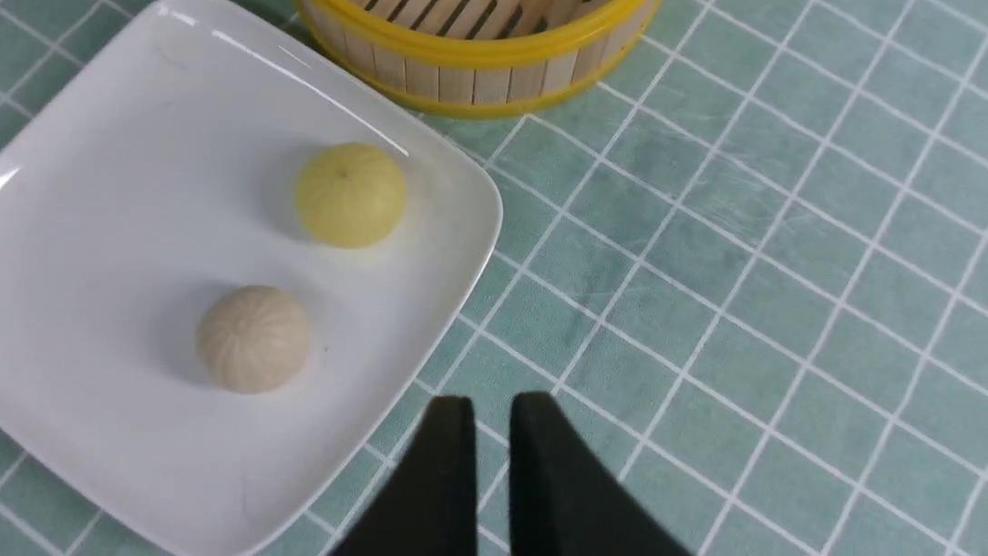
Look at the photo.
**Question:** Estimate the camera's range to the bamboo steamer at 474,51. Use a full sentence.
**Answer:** In camera coordinates, the bamboo steamer at 474,51 has a depth of 40.8 centimeters.

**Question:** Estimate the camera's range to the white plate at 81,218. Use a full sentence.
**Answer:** In camera coordinates, the white plate at 81,218 has a depth of 44.7 centimeters.

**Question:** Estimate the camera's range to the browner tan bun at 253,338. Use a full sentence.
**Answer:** In camera coordinates, the browner tan bun at 253,338 has a depth of 37.7 centimeters.

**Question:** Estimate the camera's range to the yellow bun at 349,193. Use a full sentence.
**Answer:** In camera coordinates, the yellow bun at 349,193 has a depth of 40.0 centimeters.

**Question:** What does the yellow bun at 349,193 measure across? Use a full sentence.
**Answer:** The real width of the yellow bun at 349,193 is roughly 5.6 centimeters.

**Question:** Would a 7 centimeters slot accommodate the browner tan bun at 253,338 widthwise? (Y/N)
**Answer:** Y

